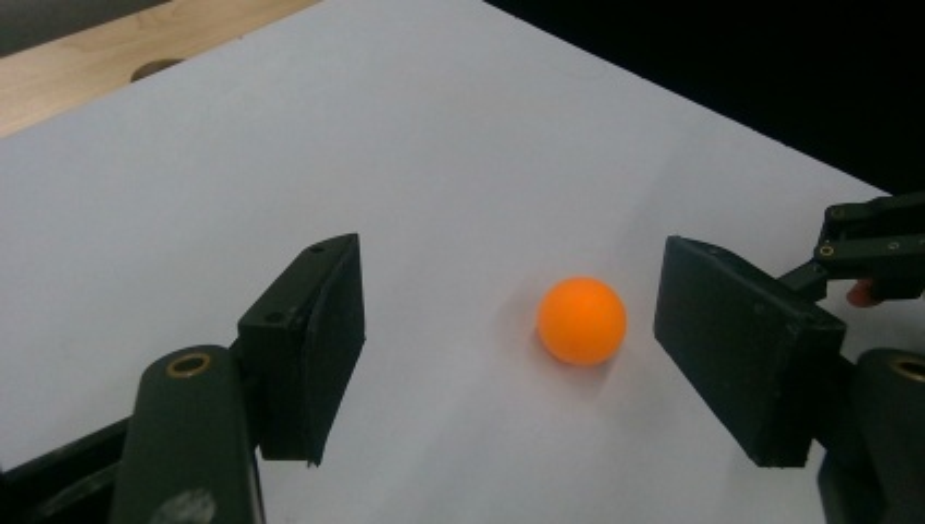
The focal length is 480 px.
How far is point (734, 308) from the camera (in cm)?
8.2
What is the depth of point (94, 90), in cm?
31.4
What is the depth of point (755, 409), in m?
0.076
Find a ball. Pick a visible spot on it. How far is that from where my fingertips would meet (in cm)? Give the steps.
Where the fingertips would meet: at (504, 270), depth ~ 11.2 cm
Ball: at (583, 322), depth ~ 20.2 cm
Ahead = object depth - fingertip depth = 20.2 - 11.2 = 9.0 cm
Right of the fingertips ~ 4.2 cm
Down from the fingertips ~ 2.4 cm
Total distance = sqrt(ahead**2 + right**2 + down**2) = sqrt(9.0**2 + 4.2**2 + 2.4**2) = 10.2 cm
